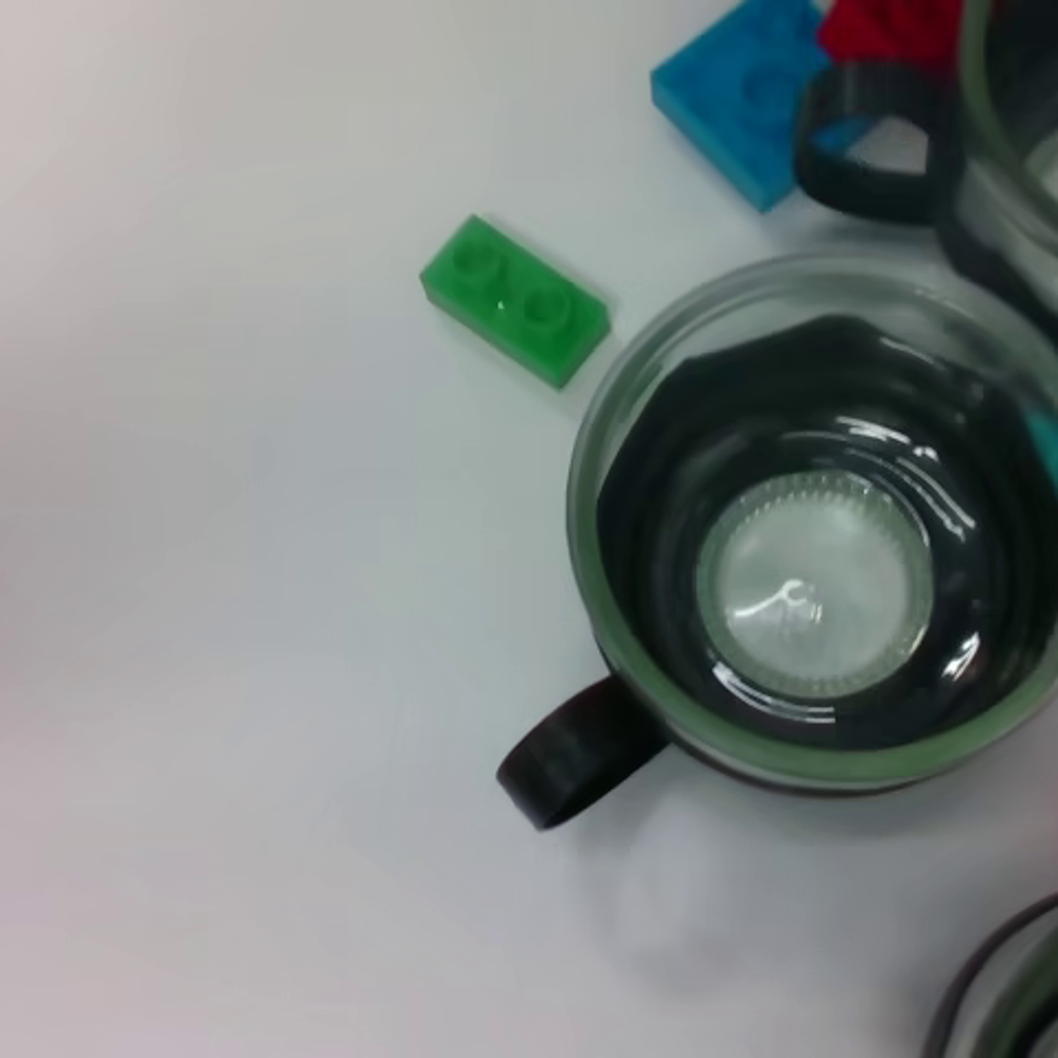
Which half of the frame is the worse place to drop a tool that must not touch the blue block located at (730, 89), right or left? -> right
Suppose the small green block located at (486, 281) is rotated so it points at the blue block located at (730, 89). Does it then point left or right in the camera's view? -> right
